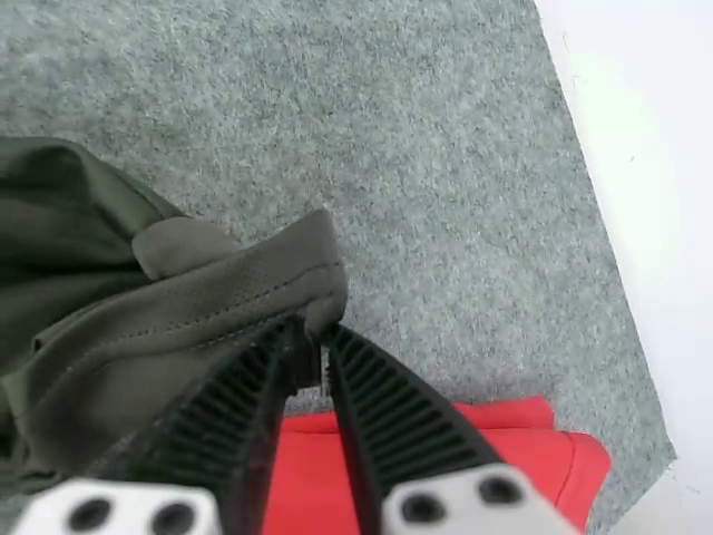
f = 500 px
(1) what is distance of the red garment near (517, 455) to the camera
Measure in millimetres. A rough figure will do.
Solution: 235 mm.
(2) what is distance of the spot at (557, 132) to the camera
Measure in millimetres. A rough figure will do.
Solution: 312 mm.
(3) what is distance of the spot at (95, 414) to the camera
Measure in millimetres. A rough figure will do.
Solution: 146 mm.
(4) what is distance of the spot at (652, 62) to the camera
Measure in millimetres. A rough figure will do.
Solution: 292 mm.
